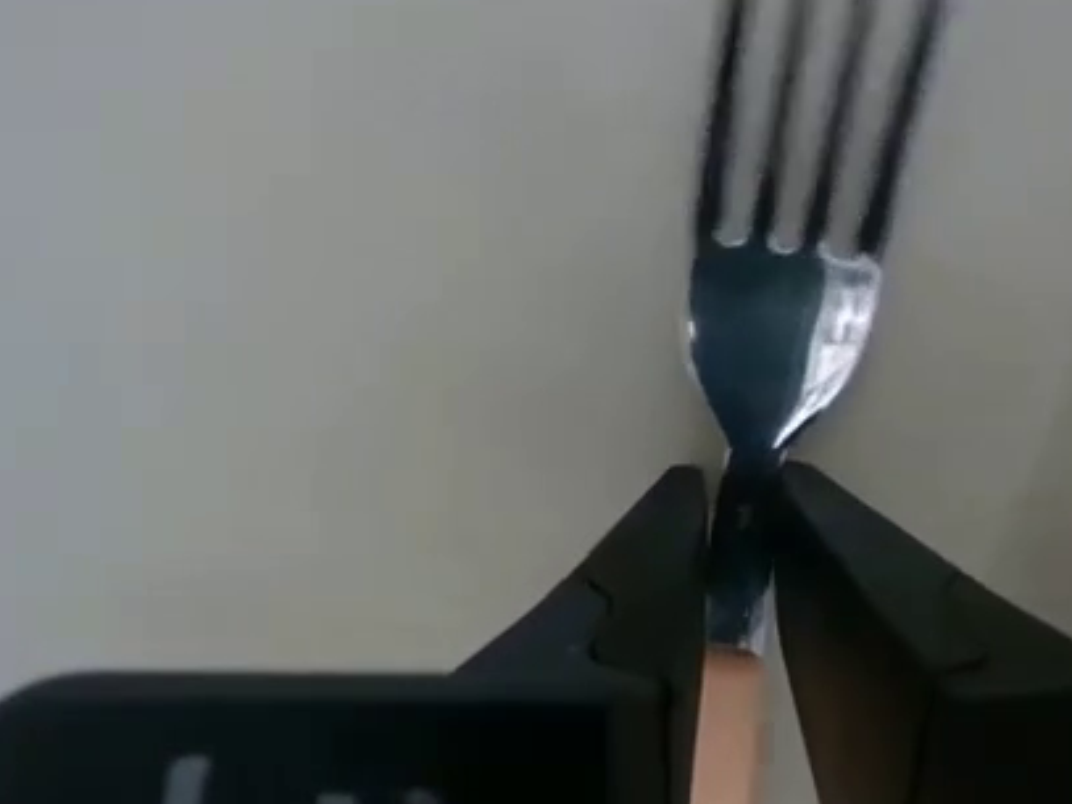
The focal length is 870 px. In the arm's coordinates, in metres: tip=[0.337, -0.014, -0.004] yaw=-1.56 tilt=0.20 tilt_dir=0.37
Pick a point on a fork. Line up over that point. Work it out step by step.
Fork: at (780, 322)
Where the gripper would land: (735, 507)
Error right in the image ≈ 0.004 m
Error up in the image ≈ 0.024 m
Image right, in the arm's axes = (cos(yaw), sin(yaw)) = (cos(-1.56), sin(-1.56)) = (0.011, -1.000)
Image up, in the arm's axes = (-sin(yaw), cos(yaw)) = (1.000, 0.011)
Move = error right × image right + error up × image up = 0.004 × (0.011, -1.000) + 0.024 × (1.000, 0.011) = (0.024, -0.004) m
Target = tip + move = (0.337, -0.014) + (0.024, -0.004) = (0.361, -0.018) m
Length of the move = √(0.024² + (-0.004)²) = 0.024 m
Lined up already (within 0.02 m)? 0.024 ≥ 0.02, so no
